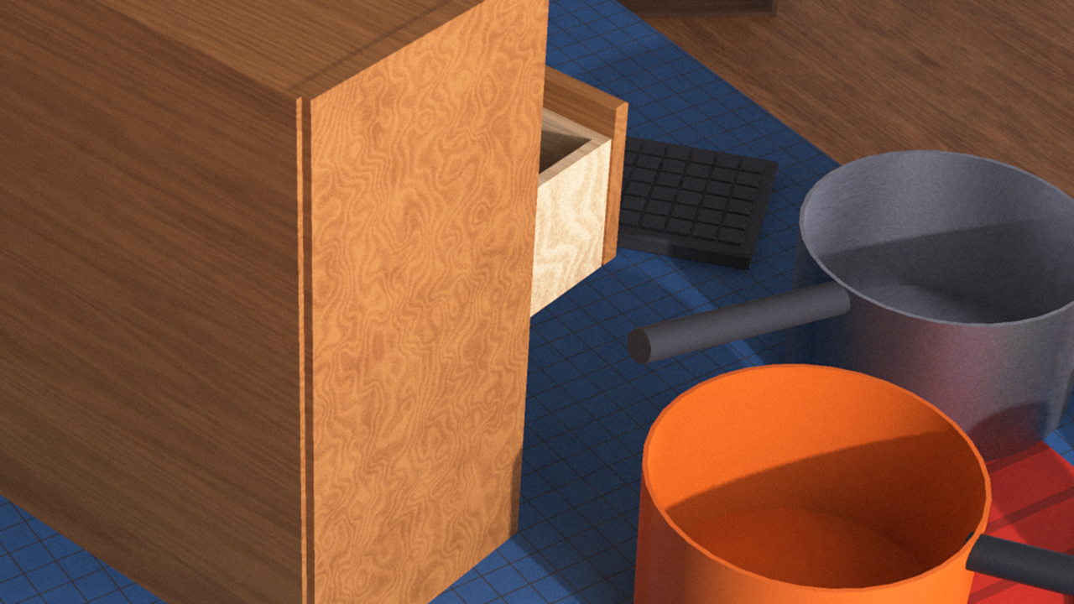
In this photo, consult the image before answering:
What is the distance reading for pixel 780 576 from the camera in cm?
149.4

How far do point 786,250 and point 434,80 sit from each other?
23.30 inches

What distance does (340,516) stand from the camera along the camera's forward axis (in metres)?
1.34

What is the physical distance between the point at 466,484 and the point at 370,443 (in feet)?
0.40

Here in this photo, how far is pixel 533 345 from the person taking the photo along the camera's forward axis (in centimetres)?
167.6

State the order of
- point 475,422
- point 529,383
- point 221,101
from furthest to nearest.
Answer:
point 529,383 → point 475,422 → point 221,101

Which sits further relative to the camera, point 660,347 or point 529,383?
point 529,383

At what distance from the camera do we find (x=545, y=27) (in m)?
1.31

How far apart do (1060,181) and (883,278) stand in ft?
4.99

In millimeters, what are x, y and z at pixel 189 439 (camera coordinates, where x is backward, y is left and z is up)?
(-1361, 193, -76)

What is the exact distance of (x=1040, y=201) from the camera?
1.67 meters

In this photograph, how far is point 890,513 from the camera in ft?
4.97

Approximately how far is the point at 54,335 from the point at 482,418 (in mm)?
251

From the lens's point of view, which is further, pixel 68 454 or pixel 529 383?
pixel 529 383

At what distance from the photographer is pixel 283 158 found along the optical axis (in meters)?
1.19

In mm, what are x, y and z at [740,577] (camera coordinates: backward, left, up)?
(-1335, -111, -150)

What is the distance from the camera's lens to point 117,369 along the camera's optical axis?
137.6cm

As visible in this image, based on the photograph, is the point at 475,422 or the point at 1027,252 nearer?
the point at 475,422

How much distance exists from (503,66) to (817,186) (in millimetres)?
409

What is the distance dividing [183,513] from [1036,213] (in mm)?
634

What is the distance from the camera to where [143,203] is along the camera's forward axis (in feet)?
4.22

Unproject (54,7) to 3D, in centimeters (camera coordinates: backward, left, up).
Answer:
(-125.7, 24.7, 15.1)

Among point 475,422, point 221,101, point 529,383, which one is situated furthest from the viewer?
point 529,383
